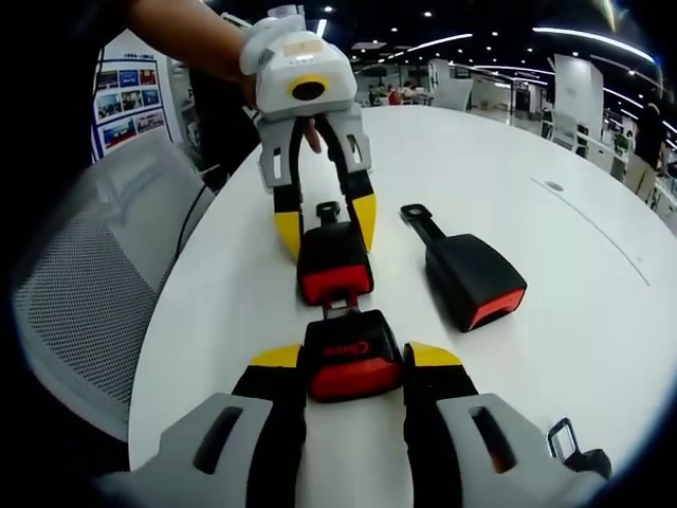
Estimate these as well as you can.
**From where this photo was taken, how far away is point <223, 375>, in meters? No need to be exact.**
Around 0.12 meters.

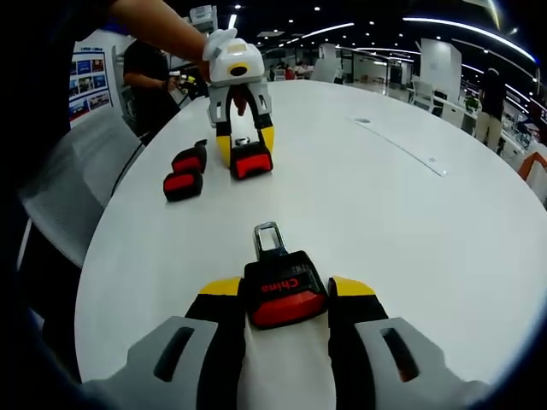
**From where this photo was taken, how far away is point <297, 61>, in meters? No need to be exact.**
Around 4.69 meters.

